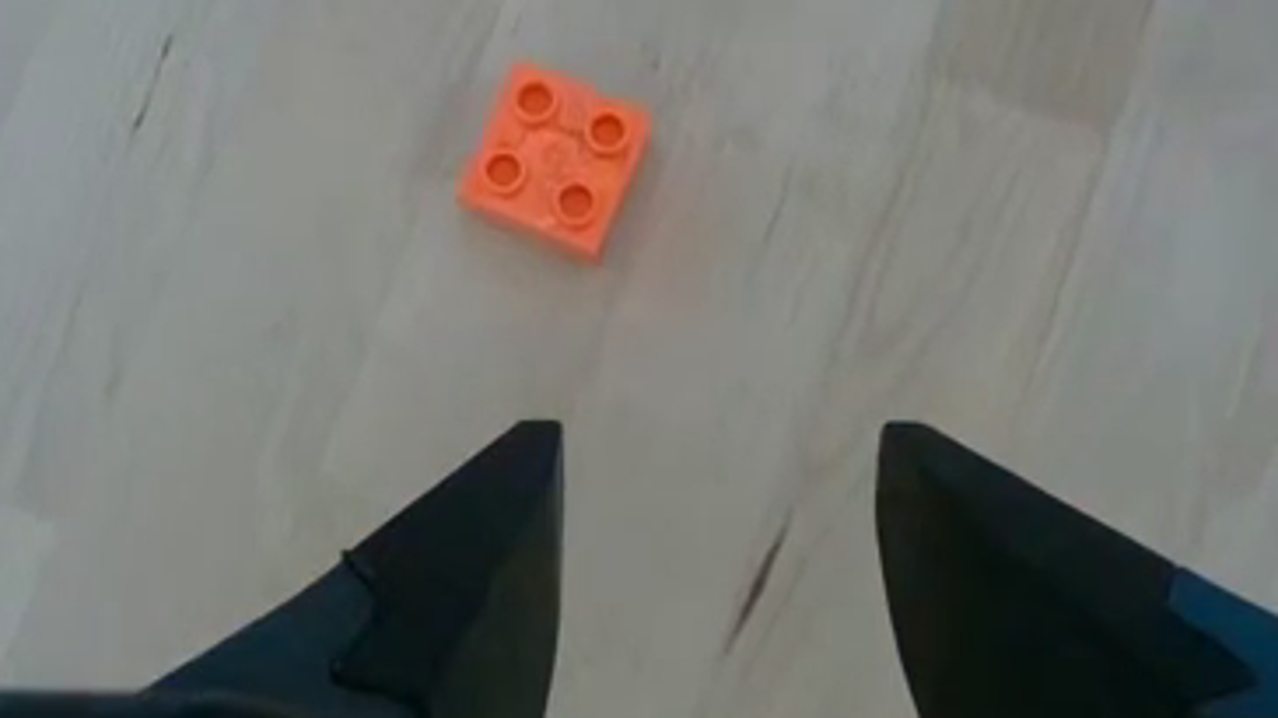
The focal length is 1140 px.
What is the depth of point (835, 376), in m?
0.250
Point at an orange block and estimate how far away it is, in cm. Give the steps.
Pixel: (568, 134)
Edges: (525, 229), (586, 88)
Apparent size = √((586 - 525)² + (229 - 88)²) = 154 px
True size ≈ 3.2 cm
Distance from the camera = focal length × true size / apparent size = 1140 × 3.2 / 154 = 23.7 cm
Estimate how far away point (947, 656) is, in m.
0.086
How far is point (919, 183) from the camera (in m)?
0.256
